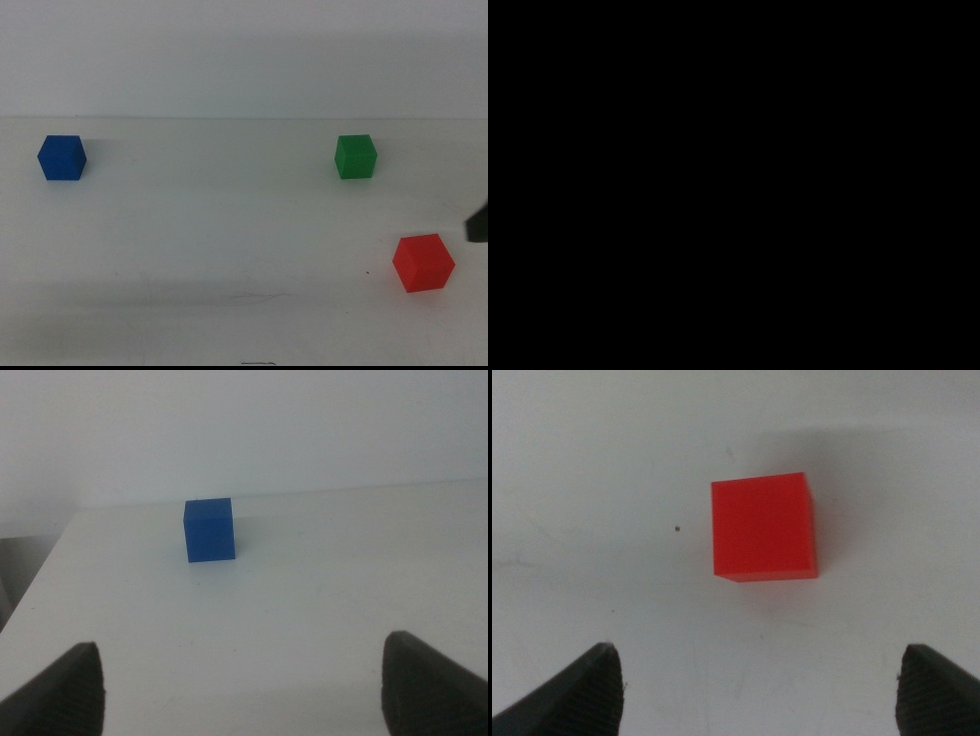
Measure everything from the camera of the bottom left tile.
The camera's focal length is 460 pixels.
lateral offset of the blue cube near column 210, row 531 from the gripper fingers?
2.6 centimeters to the left.
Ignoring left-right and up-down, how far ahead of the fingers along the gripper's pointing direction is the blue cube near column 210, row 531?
34.9 centimeters.
